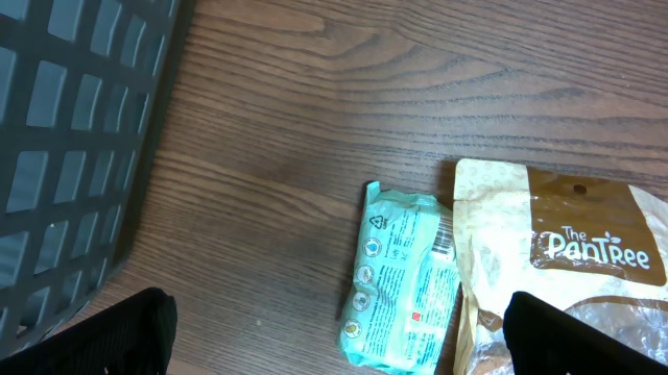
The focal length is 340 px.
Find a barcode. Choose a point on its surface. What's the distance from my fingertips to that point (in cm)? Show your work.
Where the fingertips would meet: pixel (331, 308), depth ≈ 9.5 cm
Barcode: pixel (442, 246), depth ≈ 22.7 cm
Forward = object depth - fingertip depth = 22.7 - 9.5 = 13.2 cm
Right of the fingertips ≈ 7.2 cm
Down from the fingertips ≈ 0.5 cm
Total distance = √(forward² + right² + down²) = √(13.2² + 7.2² + 0.5²) = 15.0 cm
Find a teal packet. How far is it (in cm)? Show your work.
Location: (400, 303)
Edge pixels: (354, 272), (455, 291)
Apparent size = √((455 - 354)² + (291 - 272)²) = 103 px
Actual size ≈ 7.0 cm
Depth = focal length · actual size / apparent size = 340 · 7.0 / 103 = 23.1 cm
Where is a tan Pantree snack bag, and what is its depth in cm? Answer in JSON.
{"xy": [562, 234], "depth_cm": 19.3}
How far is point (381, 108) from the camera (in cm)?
24.3
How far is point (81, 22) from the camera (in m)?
0.137
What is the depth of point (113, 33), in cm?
15.7
